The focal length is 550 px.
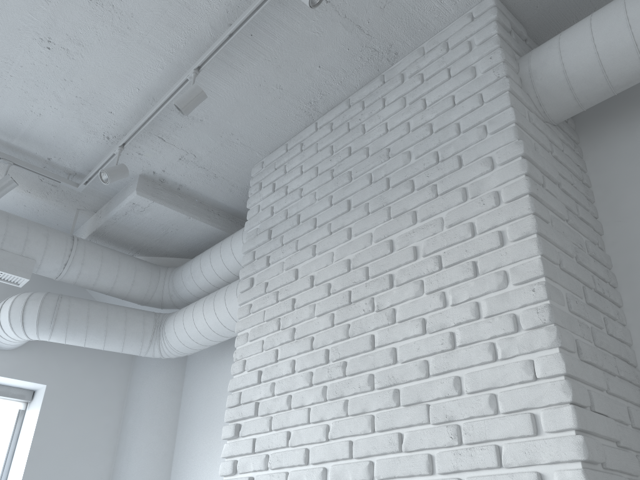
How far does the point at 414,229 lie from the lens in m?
2.15

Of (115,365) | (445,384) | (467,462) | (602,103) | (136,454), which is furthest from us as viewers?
(115,365)

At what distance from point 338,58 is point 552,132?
1.03 meters

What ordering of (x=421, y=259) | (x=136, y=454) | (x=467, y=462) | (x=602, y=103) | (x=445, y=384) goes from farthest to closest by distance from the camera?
(x=136, y=454) > (x=602, y=103) > (x=421, y=259) > (x=445, y=384) > (x=467, y=462)

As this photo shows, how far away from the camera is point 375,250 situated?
227 cm

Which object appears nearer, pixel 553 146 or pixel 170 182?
pixel 553 146

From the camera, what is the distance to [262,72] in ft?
8.90

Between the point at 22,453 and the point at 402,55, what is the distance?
3.53 m

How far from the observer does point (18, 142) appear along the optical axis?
322cm

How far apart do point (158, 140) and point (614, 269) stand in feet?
7.92

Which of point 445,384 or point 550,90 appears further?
point 550,90

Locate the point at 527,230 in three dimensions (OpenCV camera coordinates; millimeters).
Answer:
(659, -29, 1764)

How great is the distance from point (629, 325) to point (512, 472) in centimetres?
82

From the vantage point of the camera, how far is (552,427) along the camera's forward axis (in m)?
1.49

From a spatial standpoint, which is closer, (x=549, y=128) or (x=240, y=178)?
(x=549, y=128)

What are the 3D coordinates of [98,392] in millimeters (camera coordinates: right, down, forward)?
(-1639, 1131, 4101)

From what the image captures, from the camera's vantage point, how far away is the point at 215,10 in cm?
241

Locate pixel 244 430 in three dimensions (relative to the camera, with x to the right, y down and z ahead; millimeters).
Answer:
(-339, 857, 2495)

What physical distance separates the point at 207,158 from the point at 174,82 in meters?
0.62

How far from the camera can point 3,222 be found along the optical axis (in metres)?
3.33

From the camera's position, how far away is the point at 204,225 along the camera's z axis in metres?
3.73

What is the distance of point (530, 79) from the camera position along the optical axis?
2.14 m

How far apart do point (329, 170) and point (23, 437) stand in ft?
9.64
